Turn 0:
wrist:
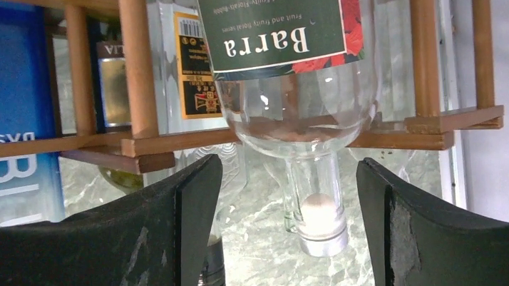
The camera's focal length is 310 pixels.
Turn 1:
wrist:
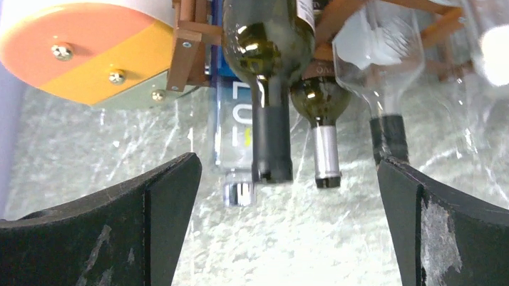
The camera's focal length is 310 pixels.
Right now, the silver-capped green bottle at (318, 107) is 22cm from the gripper tips.
